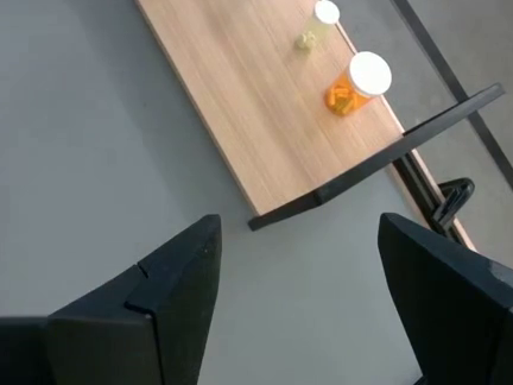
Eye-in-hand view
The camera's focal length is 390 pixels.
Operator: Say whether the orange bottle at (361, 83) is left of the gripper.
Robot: nope
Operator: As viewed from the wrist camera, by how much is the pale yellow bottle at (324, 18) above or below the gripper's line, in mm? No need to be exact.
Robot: It's 61 mm up.
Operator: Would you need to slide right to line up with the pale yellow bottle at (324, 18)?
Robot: yep
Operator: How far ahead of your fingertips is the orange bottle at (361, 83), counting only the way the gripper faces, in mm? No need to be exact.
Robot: Something like 275 mm.
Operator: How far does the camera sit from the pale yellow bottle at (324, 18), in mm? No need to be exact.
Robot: 374 mm.
